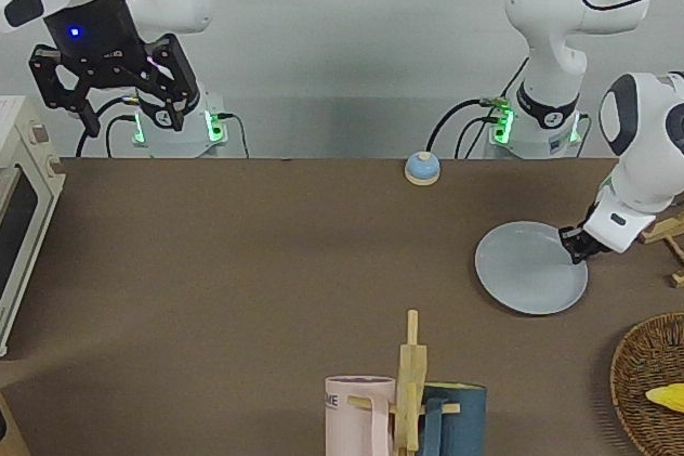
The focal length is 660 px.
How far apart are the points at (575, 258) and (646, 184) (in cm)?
26.9
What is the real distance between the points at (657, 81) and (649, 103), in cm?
4.4
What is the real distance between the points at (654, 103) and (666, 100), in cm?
1.4
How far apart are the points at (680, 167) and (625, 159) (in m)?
0.084
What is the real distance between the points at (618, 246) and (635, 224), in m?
0.038
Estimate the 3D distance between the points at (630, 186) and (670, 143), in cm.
9.3
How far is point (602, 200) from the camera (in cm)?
91.5
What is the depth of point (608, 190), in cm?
91.3
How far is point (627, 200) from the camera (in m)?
0.890
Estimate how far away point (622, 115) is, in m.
0.859
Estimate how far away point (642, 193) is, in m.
0.869
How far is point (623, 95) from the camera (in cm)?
86.2
